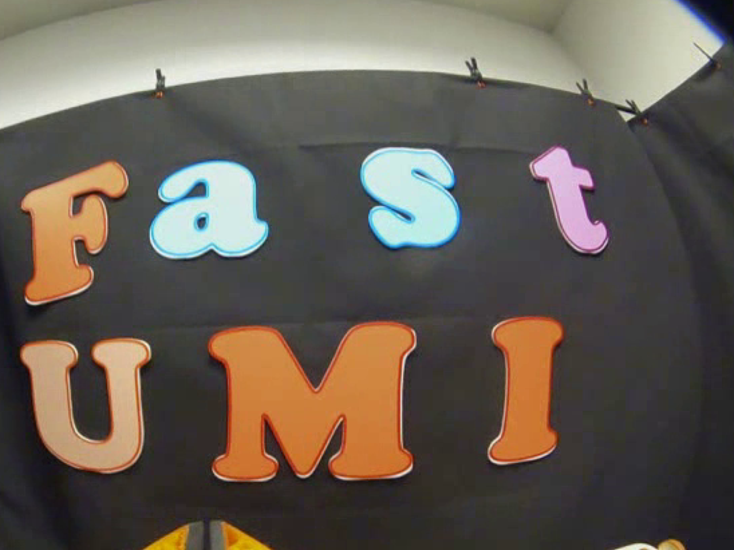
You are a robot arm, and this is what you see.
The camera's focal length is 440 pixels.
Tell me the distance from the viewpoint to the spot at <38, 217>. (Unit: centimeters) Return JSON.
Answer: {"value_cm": 74.0}
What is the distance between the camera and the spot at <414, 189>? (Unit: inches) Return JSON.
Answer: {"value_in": 31.9}
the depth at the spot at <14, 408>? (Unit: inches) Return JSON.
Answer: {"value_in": 26.9}
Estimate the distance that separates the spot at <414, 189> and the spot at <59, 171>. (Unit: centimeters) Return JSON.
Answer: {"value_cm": 77.7}
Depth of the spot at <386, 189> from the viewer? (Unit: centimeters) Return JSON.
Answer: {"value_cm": 80.6}
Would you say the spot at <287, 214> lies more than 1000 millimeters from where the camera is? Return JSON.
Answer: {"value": false}
